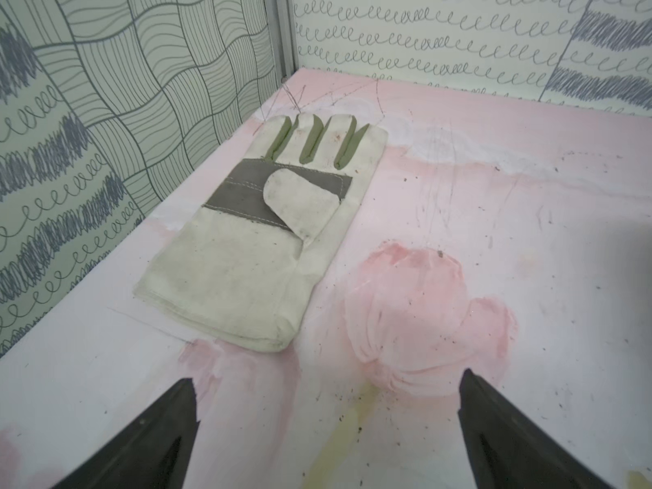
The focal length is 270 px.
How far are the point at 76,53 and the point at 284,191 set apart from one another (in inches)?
7.46

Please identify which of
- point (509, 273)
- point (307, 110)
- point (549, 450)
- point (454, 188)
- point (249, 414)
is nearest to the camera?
point (549, 450)

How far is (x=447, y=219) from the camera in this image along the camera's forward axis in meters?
0.236

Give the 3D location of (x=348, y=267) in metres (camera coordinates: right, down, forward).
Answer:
(0.017, 0.016, 0.210)

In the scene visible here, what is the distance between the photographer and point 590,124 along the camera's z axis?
0.312 metres

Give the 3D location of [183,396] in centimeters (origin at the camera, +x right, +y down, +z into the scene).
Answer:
(-4.5, 4.5, 8.9)

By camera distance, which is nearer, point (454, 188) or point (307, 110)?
point (454, 188)

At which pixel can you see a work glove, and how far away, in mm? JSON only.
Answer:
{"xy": [266, 233], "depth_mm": 222}

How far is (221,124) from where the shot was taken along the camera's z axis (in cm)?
38.4

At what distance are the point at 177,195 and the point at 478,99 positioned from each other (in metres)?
0.382

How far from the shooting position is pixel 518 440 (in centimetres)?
7.0

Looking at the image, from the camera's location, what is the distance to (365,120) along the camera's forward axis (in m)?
0.336

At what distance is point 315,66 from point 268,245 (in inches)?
15.00

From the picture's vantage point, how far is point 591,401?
152 millimetres

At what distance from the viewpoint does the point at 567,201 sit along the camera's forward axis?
244 millimetres

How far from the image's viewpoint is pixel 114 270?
0.216 m

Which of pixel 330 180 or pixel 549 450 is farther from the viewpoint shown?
pixel 330 180

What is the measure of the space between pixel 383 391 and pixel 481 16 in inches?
16.93
